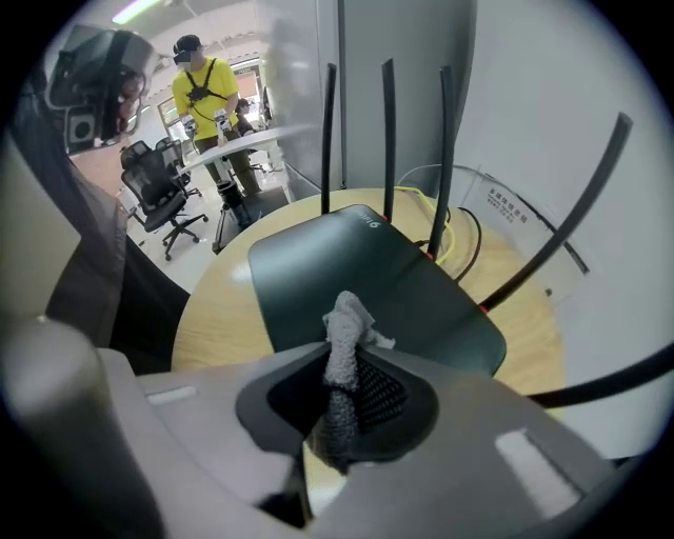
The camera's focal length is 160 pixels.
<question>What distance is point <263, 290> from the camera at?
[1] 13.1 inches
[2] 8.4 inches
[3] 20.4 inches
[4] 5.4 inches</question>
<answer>[4] 5.4 inches</answer>
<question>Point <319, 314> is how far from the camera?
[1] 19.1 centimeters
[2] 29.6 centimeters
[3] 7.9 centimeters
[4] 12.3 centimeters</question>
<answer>[4] 12.3 centimeters</answer>
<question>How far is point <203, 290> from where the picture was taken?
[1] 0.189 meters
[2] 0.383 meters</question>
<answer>[1] 0.189 meters</answer>
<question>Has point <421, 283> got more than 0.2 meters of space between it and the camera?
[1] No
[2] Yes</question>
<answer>[1] No</answer>
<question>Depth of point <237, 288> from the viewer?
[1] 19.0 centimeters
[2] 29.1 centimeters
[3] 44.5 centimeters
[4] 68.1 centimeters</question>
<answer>[1] 19.0 centimeters</answer>
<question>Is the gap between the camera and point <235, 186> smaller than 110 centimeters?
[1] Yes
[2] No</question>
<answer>[1] Yes</answer>
